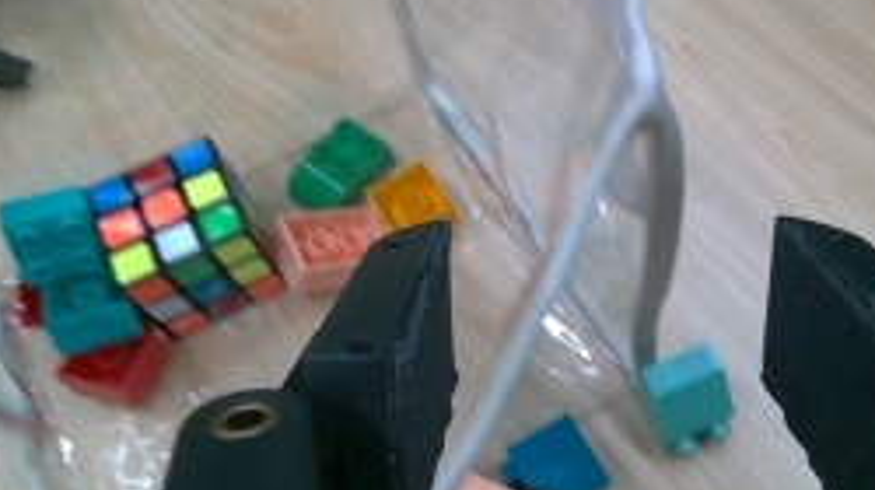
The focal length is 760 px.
### How wide is the teal building block at x=680, y=383 where the fingers would close on it, in mm?
34

### camera to the teal building block at x=680, y=383 distance pls
[mm]
305

